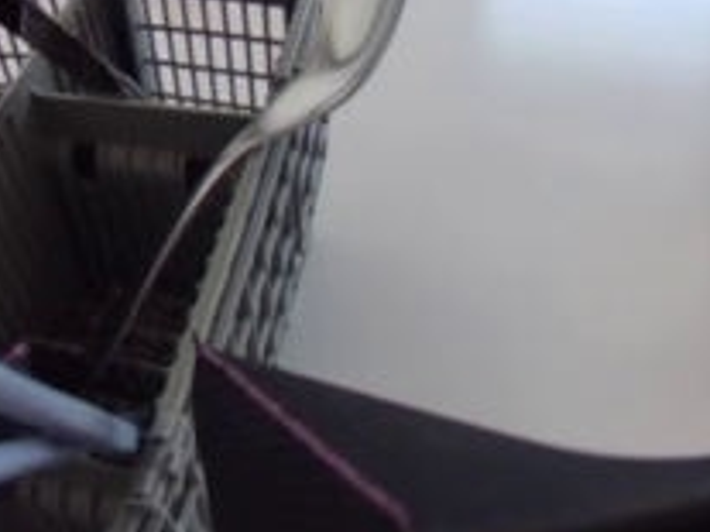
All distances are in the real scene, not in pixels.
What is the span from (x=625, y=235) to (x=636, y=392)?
74mm

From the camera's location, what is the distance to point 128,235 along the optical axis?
9.53 inches

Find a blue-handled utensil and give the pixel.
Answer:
(53, 406)

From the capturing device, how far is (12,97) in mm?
202

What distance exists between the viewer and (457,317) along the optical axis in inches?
11.65

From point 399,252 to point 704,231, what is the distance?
5.56 inches

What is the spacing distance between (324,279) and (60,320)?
0.340ft

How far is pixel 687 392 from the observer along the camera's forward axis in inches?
10.94

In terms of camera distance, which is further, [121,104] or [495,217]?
[495,217]

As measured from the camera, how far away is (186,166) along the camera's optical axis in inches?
8.74

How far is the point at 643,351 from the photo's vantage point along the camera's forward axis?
11.34 inches

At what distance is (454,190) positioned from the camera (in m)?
0.33

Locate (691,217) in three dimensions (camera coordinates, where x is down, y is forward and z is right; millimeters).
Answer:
(-16, 328, 154)

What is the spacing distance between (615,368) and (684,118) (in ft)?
0.50

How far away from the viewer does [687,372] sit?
28.3 cm

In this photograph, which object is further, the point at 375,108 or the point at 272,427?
the point at 375,108

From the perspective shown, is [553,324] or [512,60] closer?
[553,324]

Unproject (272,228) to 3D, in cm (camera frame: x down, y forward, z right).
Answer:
(-1.1, 22.3, -2.4)
